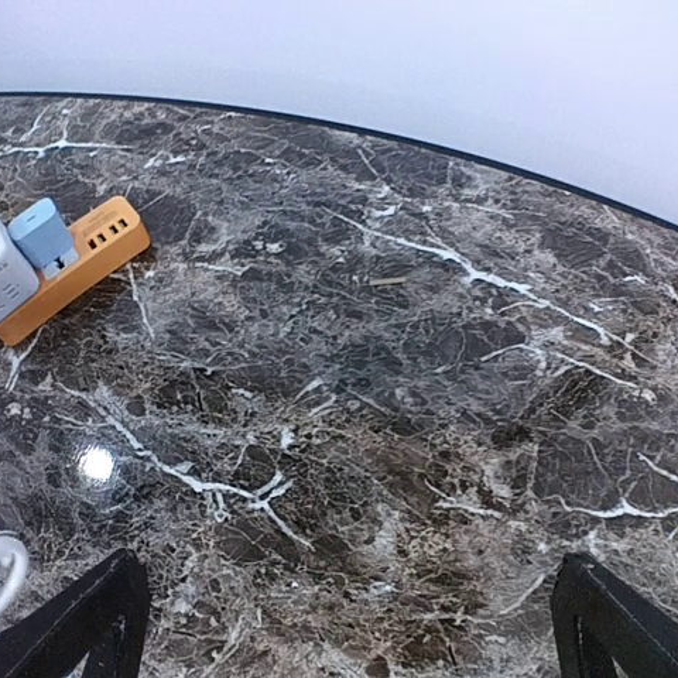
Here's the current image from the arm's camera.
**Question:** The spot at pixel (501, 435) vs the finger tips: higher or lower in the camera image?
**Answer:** Higher.

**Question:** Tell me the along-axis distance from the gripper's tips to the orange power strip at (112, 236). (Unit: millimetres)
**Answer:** 297 millimetres.

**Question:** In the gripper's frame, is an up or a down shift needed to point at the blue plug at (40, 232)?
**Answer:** Up.

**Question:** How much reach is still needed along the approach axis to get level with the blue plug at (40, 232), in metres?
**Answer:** 0.258 metres.

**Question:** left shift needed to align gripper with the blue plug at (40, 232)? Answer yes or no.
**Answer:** Yes.

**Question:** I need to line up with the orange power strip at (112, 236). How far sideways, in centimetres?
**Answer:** 19.7 centimetres to the left.

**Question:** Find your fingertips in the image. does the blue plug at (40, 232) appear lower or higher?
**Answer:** Higher.

